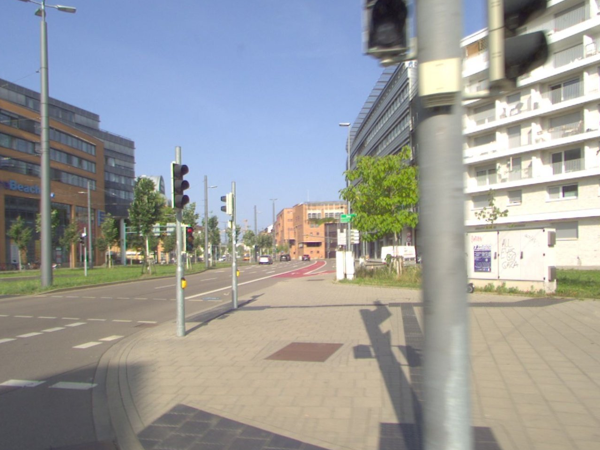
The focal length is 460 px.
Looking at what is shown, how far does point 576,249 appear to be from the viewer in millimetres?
37952

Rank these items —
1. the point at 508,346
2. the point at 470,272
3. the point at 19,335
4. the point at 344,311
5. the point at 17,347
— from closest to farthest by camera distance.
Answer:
the point at 470,272
the point at 508,346
the point at 17,347
the point at 19,335
the point at 344,311

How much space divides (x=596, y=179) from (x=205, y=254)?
1417 inches

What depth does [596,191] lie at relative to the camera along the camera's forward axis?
120 feet

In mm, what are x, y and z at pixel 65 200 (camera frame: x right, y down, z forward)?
(-39408, -3875, 76044)

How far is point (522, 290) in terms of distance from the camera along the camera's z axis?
13.8 metres

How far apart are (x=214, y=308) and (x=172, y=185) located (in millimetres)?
5498

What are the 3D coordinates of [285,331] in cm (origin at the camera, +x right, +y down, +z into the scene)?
(-28, 194, 858)

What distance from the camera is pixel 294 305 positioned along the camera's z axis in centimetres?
1283

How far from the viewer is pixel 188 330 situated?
29.7 feet

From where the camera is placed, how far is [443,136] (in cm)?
265

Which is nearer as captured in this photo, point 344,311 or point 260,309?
point 344,311

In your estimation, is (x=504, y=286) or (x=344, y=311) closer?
(x=344, y=311)

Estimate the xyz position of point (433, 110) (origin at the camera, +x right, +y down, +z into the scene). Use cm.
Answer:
(74, -62, 266)

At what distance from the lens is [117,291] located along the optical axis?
18.5m

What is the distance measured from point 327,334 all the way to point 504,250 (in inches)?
328

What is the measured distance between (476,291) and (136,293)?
16.8 meters

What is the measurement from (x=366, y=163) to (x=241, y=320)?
39.6 ft

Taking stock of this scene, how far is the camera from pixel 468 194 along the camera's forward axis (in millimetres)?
2692

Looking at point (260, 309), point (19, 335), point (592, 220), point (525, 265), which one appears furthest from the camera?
point (592, 220)

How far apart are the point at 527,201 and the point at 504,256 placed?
30.2 meters

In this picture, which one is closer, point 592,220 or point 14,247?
point 592,220

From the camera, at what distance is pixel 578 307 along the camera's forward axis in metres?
10.7
